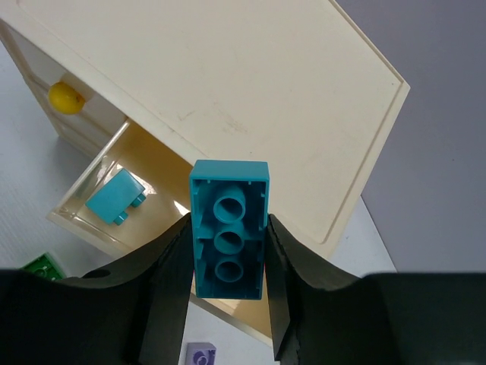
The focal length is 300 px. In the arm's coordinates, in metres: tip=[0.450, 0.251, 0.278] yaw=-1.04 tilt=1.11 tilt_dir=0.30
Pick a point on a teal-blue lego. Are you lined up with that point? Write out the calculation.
Teal-blue lego: at (228, 189)
Spot straight below the gripper: (230, 220)
Gap right in the picture: about -0.012 m
Gap up in the picture: about 0.011 m
Picture right, in the arm's axes = (cos(yaw), sin(yaw)) = (cos(-1.04), sin(-1.04)) = (0.506, -0.862)
Picture up, in the arm's axes = (-sin(yaw), cos(yaw)) = (0.862, 0.506)
Move = gap right * picture right + gap up * picture up = -0.012 * (0.506, -0.862) + 0.011 * (0.862, 0.506) = (0.003, 0.016) m
Target = tip + move = (0.450, 0.251) + (0.003, 0.016) = (0.453, 0.267) m
Distance to move = sqrt(0.003^2 + 0.016^2) = 0.016 m
Lined up (within 0.02 m)? 0.016 < 0.02, so yes
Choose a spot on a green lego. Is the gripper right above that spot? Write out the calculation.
Green lego: at (42, 266)
Spot straight below the gripper: (230, 220)
Gap right in the picture: about -0.113 m
Gap up in the picture: about -0.041 m
Picture right, in the arm's axes = (cos(yaw), sin(yaw)) = (cos(-1.04), sin(-1.04)) = (0.506, -0.862)
Picture up, in the arm's axes = (-sin(yaw), cos(yaw)) = (0.862, 0.506)
Move = gap right * picture right + gap up * picture up = -0.113 * (0.506, -0.862) + (-0.041) * (0.862, 0.506) = (-0.093, 0.077) m
Target = tip + move = (0.450, 0.251) + (-0.093, 0.077) = (0.357, 0.328) m
Distance to move = sqrt((-0.093)^2 + 0.077^2) = 0.121 m
Lined up (within 0.02 m)? 0.121 >= 0.02, so no
